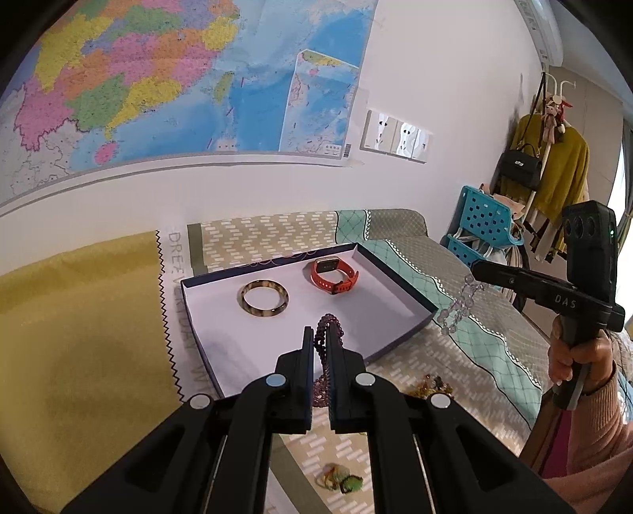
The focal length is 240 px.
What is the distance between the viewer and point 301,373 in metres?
0.09

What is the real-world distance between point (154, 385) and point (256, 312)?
0.488 feet

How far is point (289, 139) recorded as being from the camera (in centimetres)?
36.1

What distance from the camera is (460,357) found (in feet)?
0.94

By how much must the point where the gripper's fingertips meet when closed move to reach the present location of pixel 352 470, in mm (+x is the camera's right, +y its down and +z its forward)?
(32, 139, 30)

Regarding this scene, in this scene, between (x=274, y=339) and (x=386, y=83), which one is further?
(x=386, y=83)

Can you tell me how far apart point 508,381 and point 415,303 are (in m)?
0.20

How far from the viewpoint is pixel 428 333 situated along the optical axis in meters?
0.32

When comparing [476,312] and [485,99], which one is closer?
[476,312]

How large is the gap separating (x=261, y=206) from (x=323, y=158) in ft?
0.48

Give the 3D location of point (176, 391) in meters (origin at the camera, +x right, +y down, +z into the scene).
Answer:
(-0.135, 0.114, 0.184)

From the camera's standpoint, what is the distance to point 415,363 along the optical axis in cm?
27.2

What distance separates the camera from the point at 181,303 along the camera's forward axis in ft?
0.90

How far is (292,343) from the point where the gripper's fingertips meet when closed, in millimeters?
144

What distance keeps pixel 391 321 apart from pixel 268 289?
0.580 feet

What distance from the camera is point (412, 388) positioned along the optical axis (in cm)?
24.2

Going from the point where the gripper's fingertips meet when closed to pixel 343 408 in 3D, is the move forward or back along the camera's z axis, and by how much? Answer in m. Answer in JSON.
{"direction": "back", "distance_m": 0.061}

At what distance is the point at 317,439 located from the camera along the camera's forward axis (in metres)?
0.18

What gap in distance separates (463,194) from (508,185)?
1.395ft

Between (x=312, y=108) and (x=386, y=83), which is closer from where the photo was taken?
(x=312, y=108)

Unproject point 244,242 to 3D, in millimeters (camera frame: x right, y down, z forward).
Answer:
(-124, -52, 400)

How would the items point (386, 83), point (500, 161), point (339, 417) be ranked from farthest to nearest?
point (500, 161), point (386, 83), point (339, 417)

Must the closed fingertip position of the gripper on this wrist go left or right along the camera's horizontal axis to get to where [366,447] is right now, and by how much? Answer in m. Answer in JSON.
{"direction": "right", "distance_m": 0.047}

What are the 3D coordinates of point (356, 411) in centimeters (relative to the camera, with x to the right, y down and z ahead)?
(1.3, 4.4, 6.8)

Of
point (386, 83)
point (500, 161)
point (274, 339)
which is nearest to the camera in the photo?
point (274, 339)

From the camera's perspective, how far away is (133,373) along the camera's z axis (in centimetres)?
18.0

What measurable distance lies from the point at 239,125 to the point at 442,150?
0.59 metres
